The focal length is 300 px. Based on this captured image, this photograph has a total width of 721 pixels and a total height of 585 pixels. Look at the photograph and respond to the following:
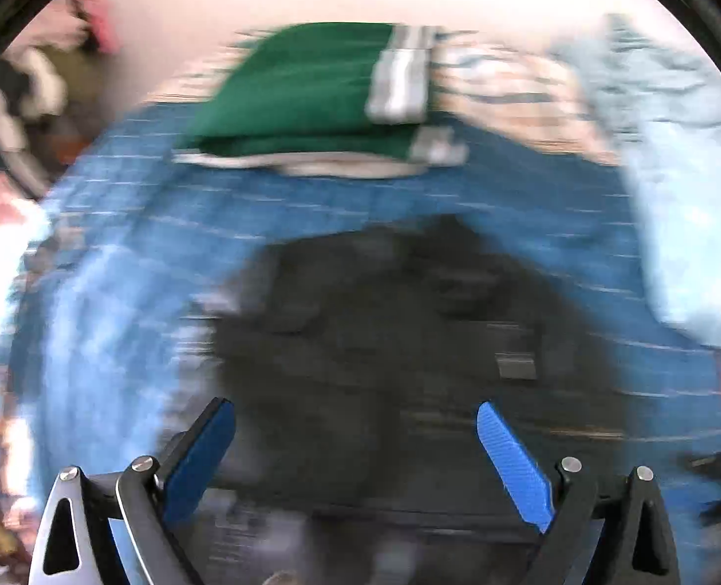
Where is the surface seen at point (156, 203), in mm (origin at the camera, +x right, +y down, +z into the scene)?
(-318, -145, 386)

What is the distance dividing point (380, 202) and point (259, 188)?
0.565ft

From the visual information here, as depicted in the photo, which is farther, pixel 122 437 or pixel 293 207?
pixel 293 207

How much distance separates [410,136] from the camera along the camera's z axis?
14.36 inches

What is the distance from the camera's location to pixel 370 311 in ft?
0.994

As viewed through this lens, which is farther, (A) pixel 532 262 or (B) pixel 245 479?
(A) pixel 532 262

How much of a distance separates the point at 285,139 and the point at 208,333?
270 mm

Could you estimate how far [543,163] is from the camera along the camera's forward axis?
0.444m

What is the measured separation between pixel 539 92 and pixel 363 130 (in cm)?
50.1

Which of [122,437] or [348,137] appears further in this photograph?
[348,137]

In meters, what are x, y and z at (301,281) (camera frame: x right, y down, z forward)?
(-0.062, -0.012, 0.319)

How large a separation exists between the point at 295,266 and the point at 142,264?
0.225 meters

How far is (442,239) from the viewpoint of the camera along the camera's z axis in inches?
13.89

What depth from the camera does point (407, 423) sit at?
25.3 cm

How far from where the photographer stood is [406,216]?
379 millimetres

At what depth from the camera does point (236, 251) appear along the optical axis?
34.8 centimetres

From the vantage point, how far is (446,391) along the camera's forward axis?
0.884 feet
